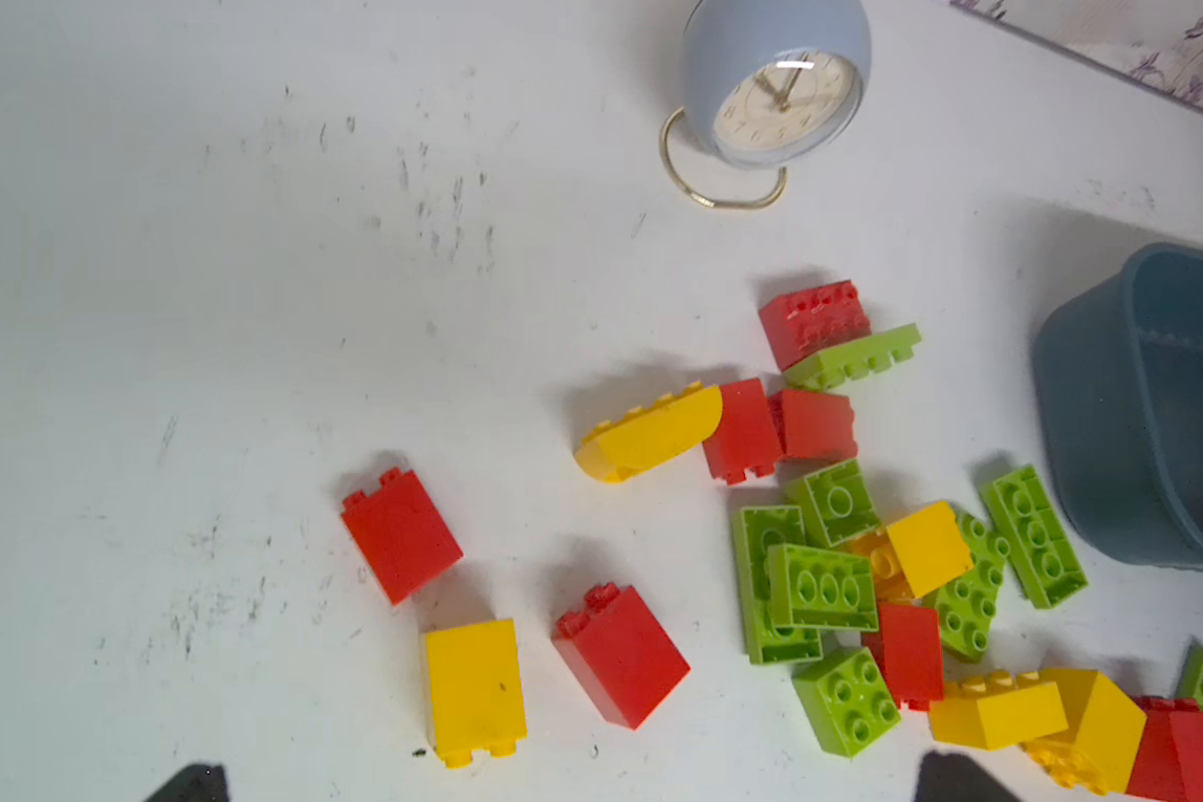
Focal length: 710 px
Work out the camera-relative left/right, up/down and forward/back move that takes the red studded plastic brick seen at [1181, 757] to the spot where the red lego seen at [622, 656] is.
Options: right by 0.27 m; up by 0.07 m; back by 0.06 m | right by 0.27 m; down by 0.07 m; back by 0.06 m | left by 0.27 m; down by 0.07 m; back by 0.06 m | left by 0.27 m; up by 0.07 m; back by 0.06 m

left by 0.27 m; up by 0.07 m; back by 0.06 m

The yellow brick seen at [468, 656] stays where it is. Does the red studded plastic brick seen at [1181, 757] need to be moved left or right to reach it?
Options: right | left

left

Does the yellow brick seen at [468, 656] measure less than 0.05 m in width?
Options: No | Yes

Yes

Does the red lego seen at [622, 656] come in wider than 0.07 m?
Options: No | Yes

No

